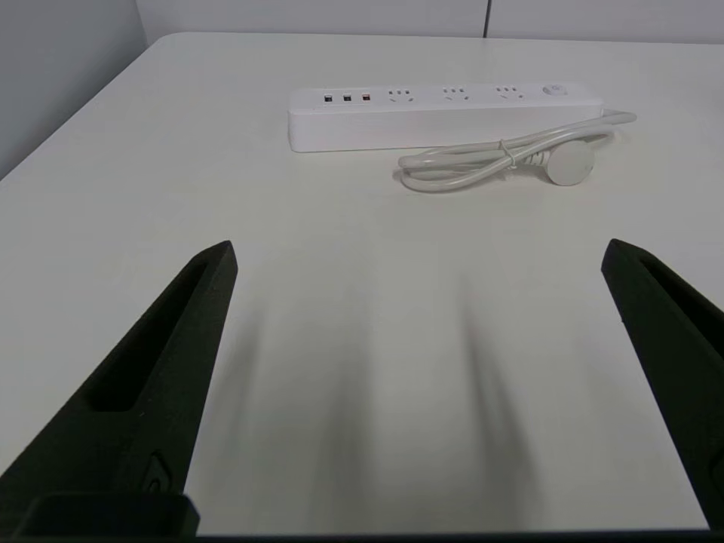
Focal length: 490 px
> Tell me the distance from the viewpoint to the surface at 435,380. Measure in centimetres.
approximately 21.0 centimetres
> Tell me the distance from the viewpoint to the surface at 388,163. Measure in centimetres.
approximately 35.3 centimetres
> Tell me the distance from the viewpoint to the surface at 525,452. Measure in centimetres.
approximately 18.4 centimetres
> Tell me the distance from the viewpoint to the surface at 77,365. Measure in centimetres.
approximately 22.3 centimetres
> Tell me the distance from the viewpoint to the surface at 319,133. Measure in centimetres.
approximately 35.3 centimetres
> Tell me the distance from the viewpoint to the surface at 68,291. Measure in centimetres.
approximately 26.0 centimetres
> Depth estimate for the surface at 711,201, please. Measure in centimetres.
approximately 30.9 centimetres
